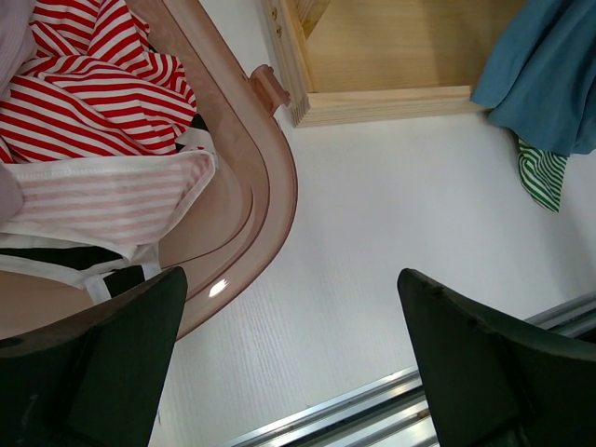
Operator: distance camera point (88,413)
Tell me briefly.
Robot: The range from the camera to point (88,413) is 3.1 in.
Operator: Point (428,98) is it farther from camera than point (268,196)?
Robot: Yes
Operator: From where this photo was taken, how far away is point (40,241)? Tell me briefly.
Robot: The depth of point (40,241) is 11.0 in.
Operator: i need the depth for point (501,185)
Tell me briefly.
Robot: From the viewpoint of this photo, point (501,185) is 20.6 in away.
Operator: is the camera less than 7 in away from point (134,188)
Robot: No
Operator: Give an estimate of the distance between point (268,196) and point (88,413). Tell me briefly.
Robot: Straight-line distance, point (268,196) to point (88,413): 9.3 in.
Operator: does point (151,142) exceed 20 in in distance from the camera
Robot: No
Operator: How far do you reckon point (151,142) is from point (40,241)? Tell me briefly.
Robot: The estimated distance from point (40,241) to point (151,142) is 4.6 in.
